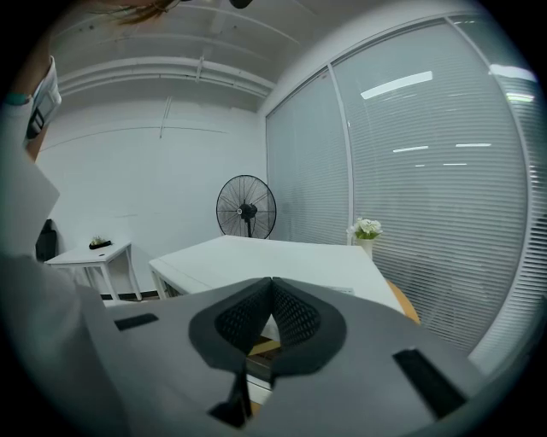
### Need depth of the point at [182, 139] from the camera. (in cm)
128 centimeters.

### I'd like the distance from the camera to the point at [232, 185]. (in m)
1.33 meters.

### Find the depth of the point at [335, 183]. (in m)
0.89 meters.

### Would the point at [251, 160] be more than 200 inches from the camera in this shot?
Nope.

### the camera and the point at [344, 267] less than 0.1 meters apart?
Nope.

